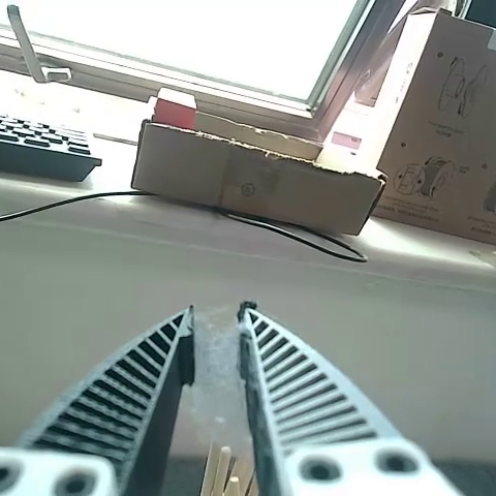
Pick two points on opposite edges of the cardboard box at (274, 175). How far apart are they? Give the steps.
True span ≈ 18.2 cm
Opposite edges: (139, 146), (377, 198)
Span in pixels = √((377 − 139)² + (198 − 146)²) = 244 px
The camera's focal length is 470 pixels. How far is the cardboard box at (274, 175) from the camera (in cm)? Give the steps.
Depth = focal length × true span ÷ span in pixels = 470 × 18.2 ÷ 244 = 35.1 cm
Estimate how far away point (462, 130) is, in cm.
42.8
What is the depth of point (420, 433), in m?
0.53
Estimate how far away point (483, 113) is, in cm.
42.1
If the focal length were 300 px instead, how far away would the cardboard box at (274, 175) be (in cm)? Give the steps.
Depth = focal length × true span ÷ span in pixels = 300 × 18.2 ÷ 244 = 22.4 cm
